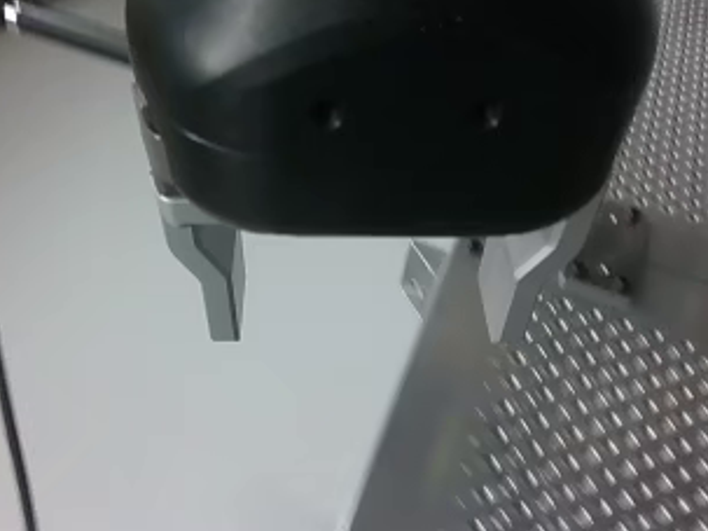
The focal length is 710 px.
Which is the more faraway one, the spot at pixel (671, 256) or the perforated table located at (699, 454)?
The spot at pixel (671, 256).

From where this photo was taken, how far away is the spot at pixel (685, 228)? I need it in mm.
Approximately 564 mm.

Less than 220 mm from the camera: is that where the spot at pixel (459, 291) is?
No.

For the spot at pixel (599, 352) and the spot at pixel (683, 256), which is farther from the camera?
The spot at pixel (683, 256).

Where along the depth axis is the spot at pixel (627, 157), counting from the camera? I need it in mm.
Approximately 623 mm.

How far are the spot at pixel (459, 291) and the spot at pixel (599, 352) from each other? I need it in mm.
Approximately 97 mm.

